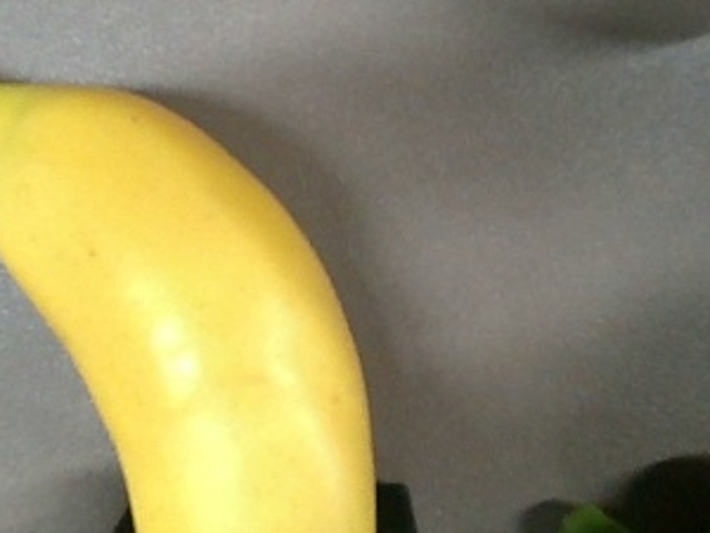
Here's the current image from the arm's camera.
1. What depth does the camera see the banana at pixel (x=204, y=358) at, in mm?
125
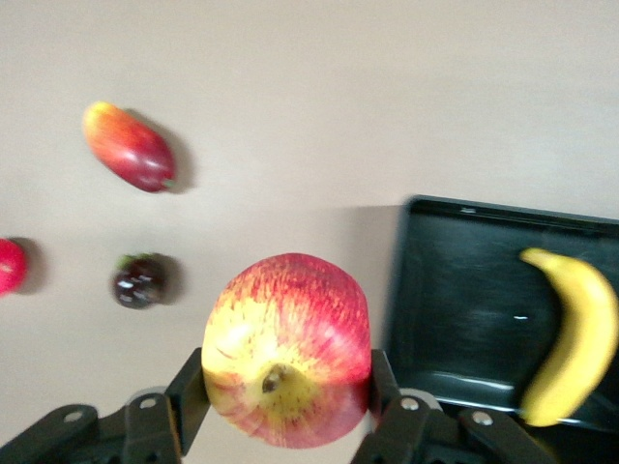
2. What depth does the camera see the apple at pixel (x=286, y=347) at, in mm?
129
